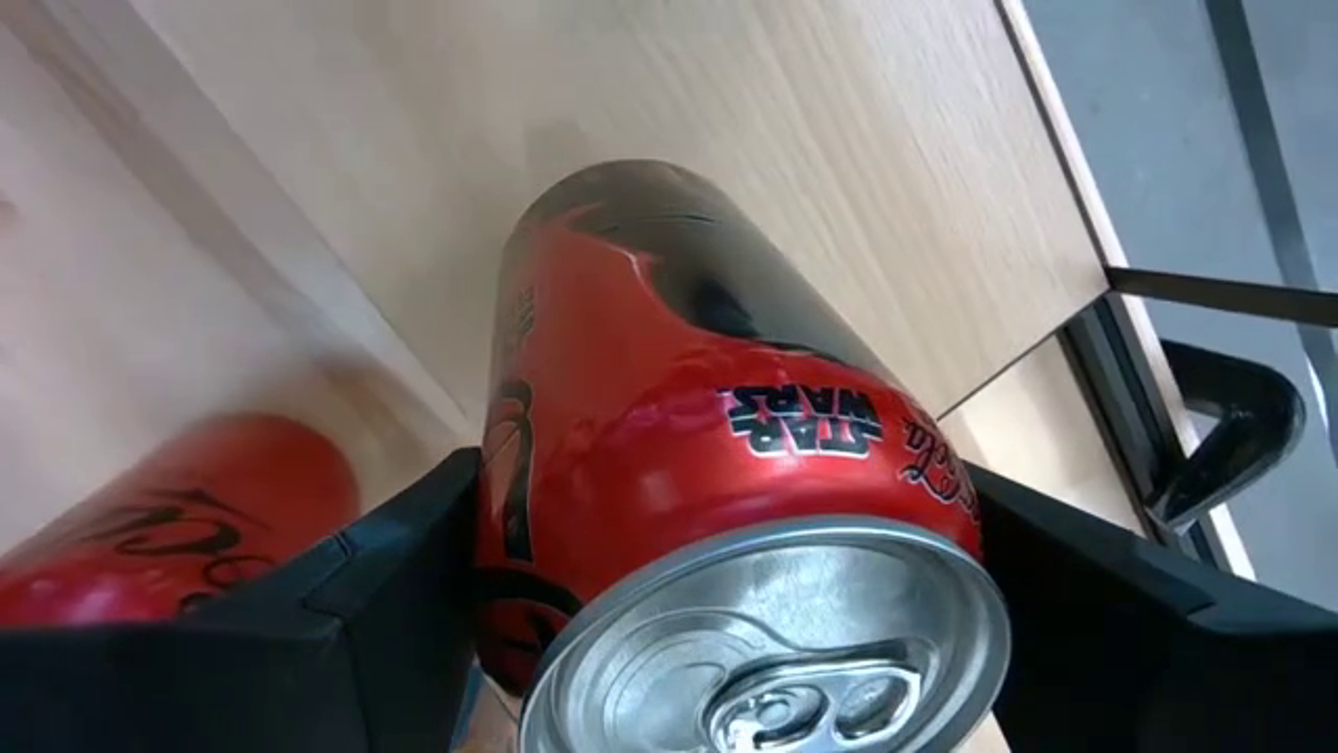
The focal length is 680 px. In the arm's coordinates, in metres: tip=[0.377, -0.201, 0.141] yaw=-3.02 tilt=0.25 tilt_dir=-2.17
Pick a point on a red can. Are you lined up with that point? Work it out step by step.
Red can: at (726, 488)
Going straight down, the gripper lands at: (730, 486)
Error right in the image ≈ -0.012 m
Error up in the image ≈ 0.016 m
Image right, in the arm's axes = (cos(yaw), sin(yaw)) = (cos(-3.02), sin(-3.02)) = (-0.993, -0.121)
Image up, in the arm's axes = (-sin(yaw), cos(yaw)) = (0.121, -0.993)
Move = error right × image right + error up × image up = -0.012 × (-0.993, -0.121) + 0.016 × (0.121, -0.993) = (0.014, -0.014) m
New position = tip + move = (0.377, -0.201) + (0.014, -0.014) = (0.391, -0.215) m
Distance to move = √(0.014² + (-0.014)²) = 0.01980 m
Lined up (within 0.02 m)? 0.01980 < 0.02, so yes
